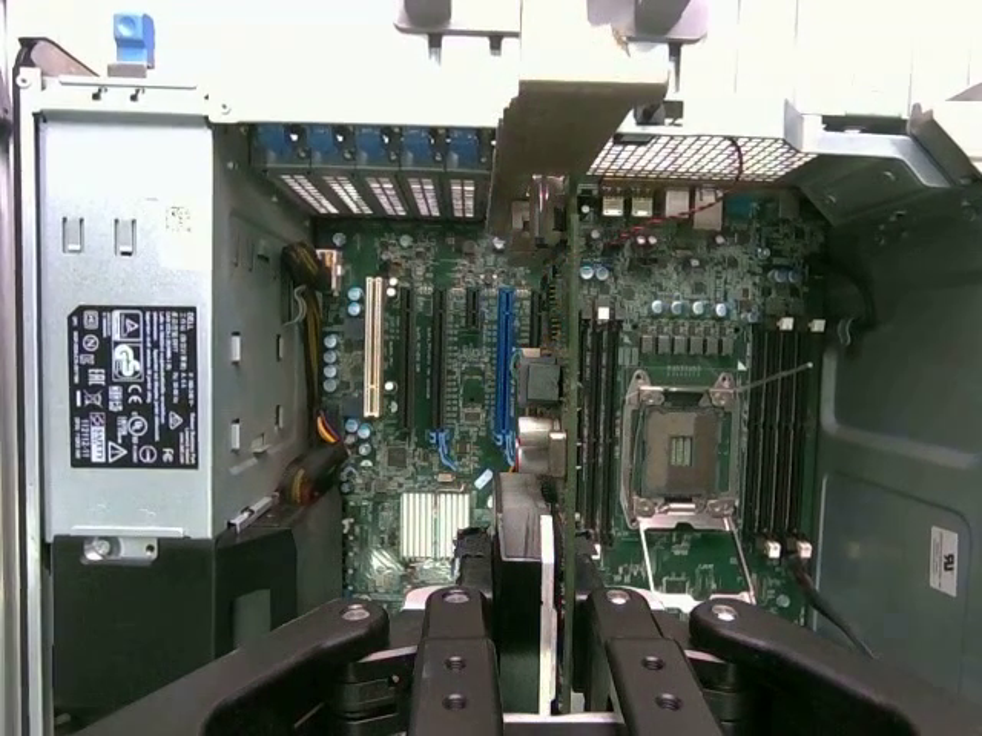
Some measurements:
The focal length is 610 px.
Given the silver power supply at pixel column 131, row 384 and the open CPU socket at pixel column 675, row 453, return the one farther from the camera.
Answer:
The open CPU socket.
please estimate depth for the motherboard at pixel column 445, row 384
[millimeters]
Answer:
384 millimeters.
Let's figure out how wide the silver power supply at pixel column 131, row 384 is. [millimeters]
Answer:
128 millimeters.
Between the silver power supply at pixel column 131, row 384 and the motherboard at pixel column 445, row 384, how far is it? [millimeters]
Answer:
186 millimeters.
